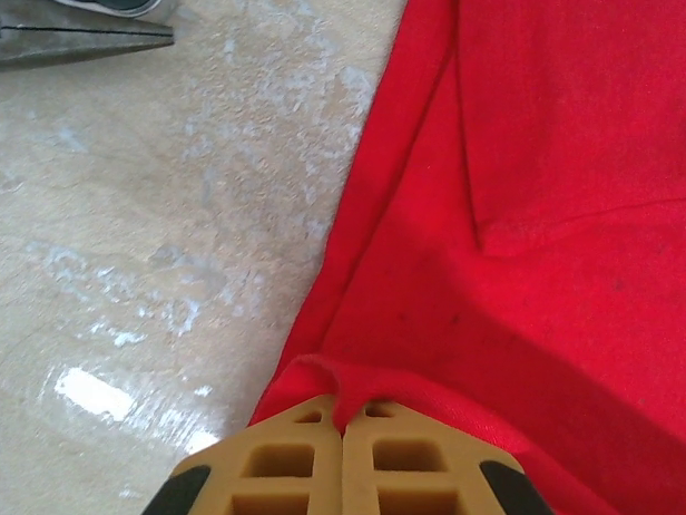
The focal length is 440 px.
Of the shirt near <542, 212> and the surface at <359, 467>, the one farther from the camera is the shirt near <542, 212>.
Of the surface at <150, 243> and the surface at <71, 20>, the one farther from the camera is the surface at <150, 243>.
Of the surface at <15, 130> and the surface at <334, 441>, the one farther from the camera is the surface at <15, 130>.
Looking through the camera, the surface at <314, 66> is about 0.137 meters away.
